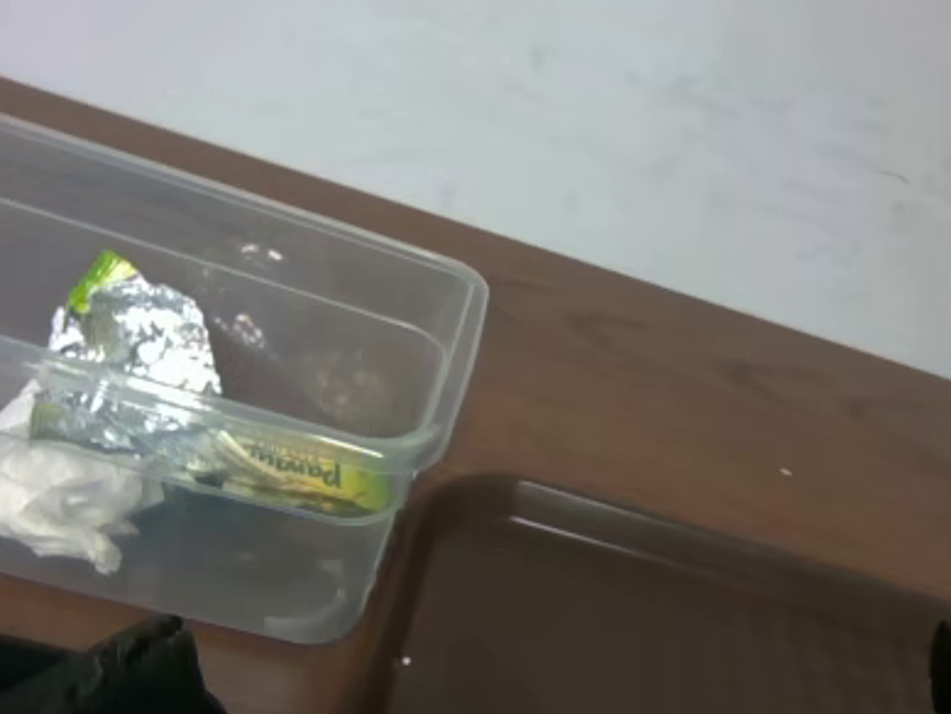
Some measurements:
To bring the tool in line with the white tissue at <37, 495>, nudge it left.
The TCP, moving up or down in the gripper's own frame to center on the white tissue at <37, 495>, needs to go 2.9in down.
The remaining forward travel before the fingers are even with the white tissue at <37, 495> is 5.4in.
